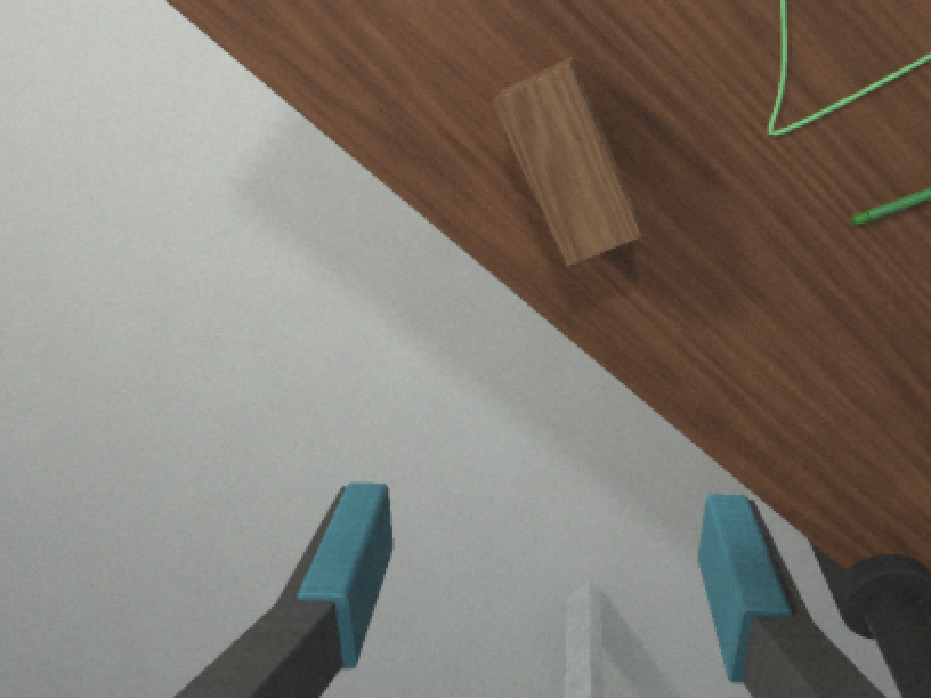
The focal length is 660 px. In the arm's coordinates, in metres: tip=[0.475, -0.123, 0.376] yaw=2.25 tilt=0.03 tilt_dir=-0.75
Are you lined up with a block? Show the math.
Block: pixel (567, 163)
Spot straight below the gripper: (569, 186)
Offset right in the image: about -0.001 m
Offset up in the image: about 0.014 m
Image right, in the arm's axes = (cos(yaw), sin(yaw)) = (cos(2.25), sin(2.25)) = (-0.628, 0.778)
Image up, in the arm's axes = (-sin(yaw), cos(yaw)) = (-0.778, -0.628)
Move = offset right * image right + offset up * image up = -0.001 * (-0.628, 0.778) + 0.014 * (-0.778, -0.628) = (-0.010, -0.010) m
Target = tip + move = (0.475, -0.123) + (-0.010, -0.010) = (0.465, -0.133) m
Distance to move = sqrt((-0.010)^2 + (-0.010)^2) = 0.014 m
Lined up (within 0.02 m)? 0.014 < 0.02, so yes
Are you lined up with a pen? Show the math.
Pen: pixel (925, 195)
Spot straight below the gripper: (569, 186)
Offset right in the image: about 0.250 m
Offset up in the image: about -0.013 m
Image right, in the arm's axes = (cos(yaw), sin(yaw)) = (cos(2.25), sin(2.25)) = (-0.628, 0.778)
Image up, in the arm's axes = (-sin(yaw), cos(yaw)) = (-0.778, -0.628)
Move = offset right * image right + offset up * image up = 0.250 * (-0.628, 0.778) + (-0.013) * (-0.778, -0.628) = (-0.147, 0.203) m
Target = tip + move = (0.475, -0.123) + (-0.147, 0.203) = (0.328, 0.080) m
Distance to move = sqrt((-0.147)^2 + 0.203^2) = 0.251 m
Lined up (within 0.02 m)? 0.251 >= 0.02, so no
